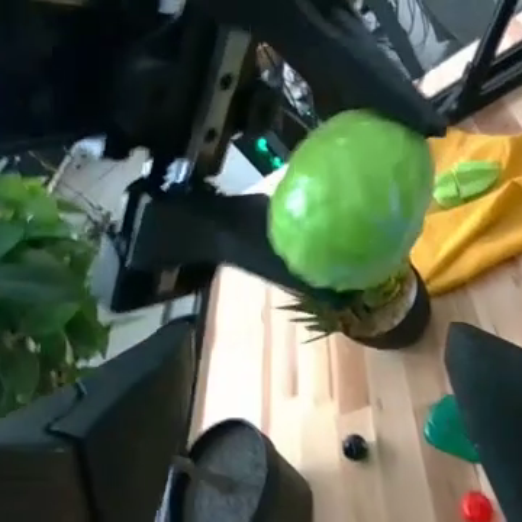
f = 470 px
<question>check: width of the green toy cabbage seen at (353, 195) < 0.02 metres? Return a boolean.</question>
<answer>False</answer>
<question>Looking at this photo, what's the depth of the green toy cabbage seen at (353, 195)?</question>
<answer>Approximately 0.111 metres.</answer>
